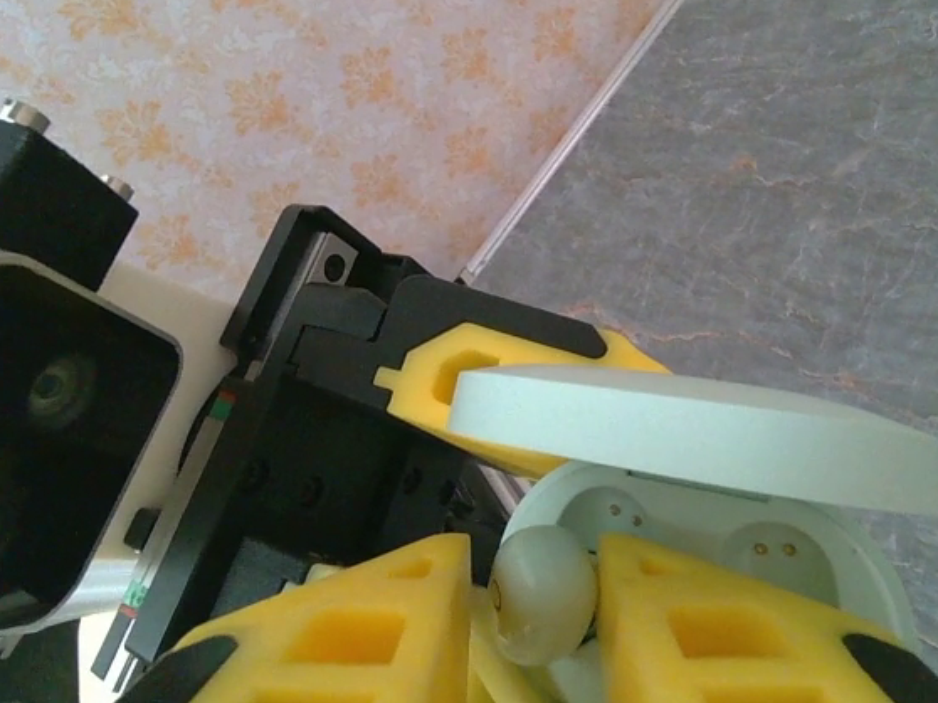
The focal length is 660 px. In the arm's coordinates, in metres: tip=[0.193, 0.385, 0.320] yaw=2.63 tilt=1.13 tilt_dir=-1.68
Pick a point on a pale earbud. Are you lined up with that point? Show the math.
Pale earbud: pixel (543, 594)
Going straight down, the gripper lands at: (537, 564)
Error right in the image ≈ 0.005 m
Error up in the image ≈ -0.005 m
Image right, in the arm's axes = (cos(yaw), sin(yaw)) = (cos(2.63), sin(2.63)) = (-0.872, 0.490)
Image up, in the arm's axes = (-sin(yaw), cos(yaw)) = (-0.490, -0.872)
Move = error right * image right + error up * image up = 0.005 * (-0.872, 0.490) + (-0.005) * (-0.490, -0.872) = (-0.002, 0.007) m
Goal = tip + move = (0.193, 0.385) + (-0.002, 0.007) = (0.191, 0.392) m
Distance to move = sqrt((-0.002)^2 + 0.007^2) = 0.007 m
Lined up (within 0.02 m)? 0.007 < 0.02, so yes
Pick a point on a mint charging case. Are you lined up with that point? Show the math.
Mint charging case: pixel (696, 436)
Going straight down, the gripper lands at: (537, 564)
Error right in the image ≈ 0.035 m
Error up in the image ≈ 0.006 m
Image right, in the arm's axes = (cos(yaw), sin(yaw)) = (cos(2.63), sin(2.63)) = (-0.872, 0.490)
Image up, in the arm's axes = (-sin(yaw), cos(yaw)) = (-0.490, -0.872)
Move = error right * image right + error up * image up = 0.035 * (-0.872, 0.490) + 0.006 * (-0.490, -0.872) = (-0.033, 0.012) m
Goal = tip + move = (0.193, 0.385) + (-0.033, 0.012) = (0.160, 0.397) m
Distance to move = sqrt((-0.033)^2 + 0.012^2) = 0.035 m
Lined up (within 0.02 m)? 0.035 >= 0.02, so no
